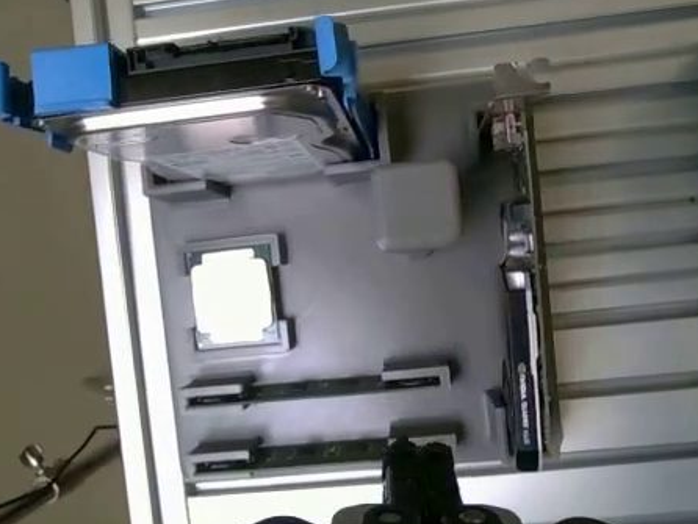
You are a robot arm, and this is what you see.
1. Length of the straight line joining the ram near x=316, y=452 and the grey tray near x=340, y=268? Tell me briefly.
Somewhere around 10.2 cm.
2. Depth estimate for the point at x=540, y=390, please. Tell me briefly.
Roughly 25.7 cm from the viewpoint.
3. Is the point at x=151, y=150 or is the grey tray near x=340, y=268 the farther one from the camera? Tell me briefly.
The grey tray near x=340, y=268, by depth.
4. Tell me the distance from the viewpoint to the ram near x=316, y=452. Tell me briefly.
Around 33.2 cm.
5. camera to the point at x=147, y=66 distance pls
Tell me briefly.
I'd estimate 20.1 cm.
